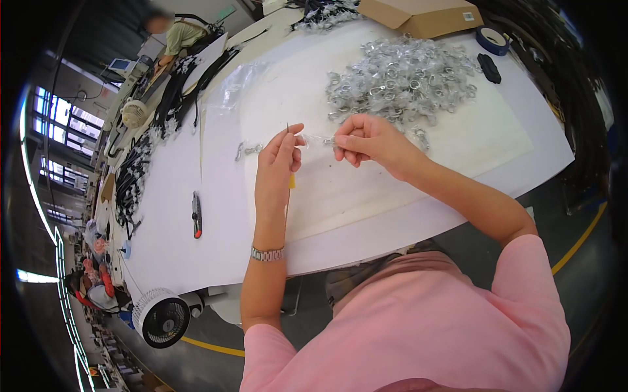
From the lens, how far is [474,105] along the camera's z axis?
0.32m

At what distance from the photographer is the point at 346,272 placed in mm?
502

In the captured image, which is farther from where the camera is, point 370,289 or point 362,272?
point 362,272

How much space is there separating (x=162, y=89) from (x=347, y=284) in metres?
1.58

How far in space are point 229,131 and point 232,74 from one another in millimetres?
274

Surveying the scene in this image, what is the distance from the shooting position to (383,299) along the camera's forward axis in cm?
30.6

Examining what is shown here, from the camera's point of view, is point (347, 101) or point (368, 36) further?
point (368, 36)

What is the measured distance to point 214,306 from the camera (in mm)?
791

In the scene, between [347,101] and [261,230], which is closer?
[261,230]

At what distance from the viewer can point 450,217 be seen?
1.038ft

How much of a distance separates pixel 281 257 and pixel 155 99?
151.3 cm

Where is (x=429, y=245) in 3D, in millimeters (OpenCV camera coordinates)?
(291, 130, 460)

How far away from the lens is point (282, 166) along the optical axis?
0.33 m

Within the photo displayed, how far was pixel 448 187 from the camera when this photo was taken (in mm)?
252

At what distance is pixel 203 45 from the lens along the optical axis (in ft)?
3.41

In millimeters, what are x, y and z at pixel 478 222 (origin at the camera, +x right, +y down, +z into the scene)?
(265, 42, 253)

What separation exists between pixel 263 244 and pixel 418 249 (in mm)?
391

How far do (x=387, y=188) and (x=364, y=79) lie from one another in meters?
0.23

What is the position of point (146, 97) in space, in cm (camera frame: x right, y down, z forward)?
(-132.2, -76.2, 96.5)

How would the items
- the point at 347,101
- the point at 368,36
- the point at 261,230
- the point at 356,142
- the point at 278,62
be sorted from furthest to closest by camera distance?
the point at 278,62 → the point at 368,36 → the point at 347,101 → the point at 261,230 → the point at 356,142

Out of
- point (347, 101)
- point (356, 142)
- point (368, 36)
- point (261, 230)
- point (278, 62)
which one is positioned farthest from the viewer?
point (278, 62)

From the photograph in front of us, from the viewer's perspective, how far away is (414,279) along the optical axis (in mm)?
317

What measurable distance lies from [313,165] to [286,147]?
0.10 meters
